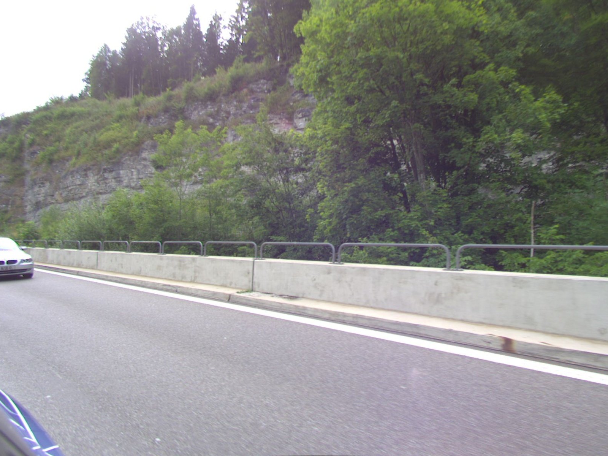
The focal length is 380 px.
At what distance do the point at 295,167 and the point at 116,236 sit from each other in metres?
16.6

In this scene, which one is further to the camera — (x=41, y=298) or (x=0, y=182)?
(x=0, y=182)

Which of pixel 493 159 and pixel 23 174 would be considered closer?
pixel 493 159

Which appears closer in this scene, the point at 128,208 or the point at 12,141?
the point at 128,208

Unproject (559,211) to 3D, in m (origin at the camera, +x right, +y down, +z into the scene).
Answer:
(9.35, -0.57, 13.47)

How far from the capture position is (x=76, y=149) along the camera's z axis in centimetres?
6104

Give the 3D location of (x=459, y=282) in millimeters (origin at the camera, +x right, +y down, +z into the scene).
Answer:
(2321, 792, 5568)

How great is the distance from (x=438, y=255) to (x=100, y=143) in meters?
58.6

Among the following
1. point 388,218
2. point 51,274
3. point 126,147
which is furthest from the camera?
point 126,147

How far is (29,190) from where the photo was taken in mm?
61519

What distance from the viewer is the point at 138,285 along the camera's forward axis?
11379mm

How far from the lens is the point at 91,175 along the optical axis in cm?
5443

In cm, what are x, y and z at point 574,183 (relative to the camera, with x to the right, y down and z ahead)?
(1120, -177, 1519)

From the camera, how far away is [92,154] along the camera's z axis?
186ft

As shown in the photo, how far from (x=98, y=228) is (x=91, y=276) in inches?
560

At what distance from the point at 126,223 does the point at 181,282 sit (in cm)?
2257

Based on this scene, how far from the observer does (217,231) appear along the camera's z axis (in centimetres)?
3004

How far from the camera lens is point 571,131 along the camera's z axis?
15490 mm

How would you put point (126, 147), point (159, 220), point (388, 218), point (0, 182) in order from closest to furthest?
point (388, 218)
point (159, 220)
point (126, 147)
point (0, 182)

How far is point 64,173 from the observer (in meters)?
58.4

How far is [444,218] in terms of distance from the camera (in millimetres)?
14044

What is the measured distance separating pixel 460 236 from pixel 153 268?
978 cm

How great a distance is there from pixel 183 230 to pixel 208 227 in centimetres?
342
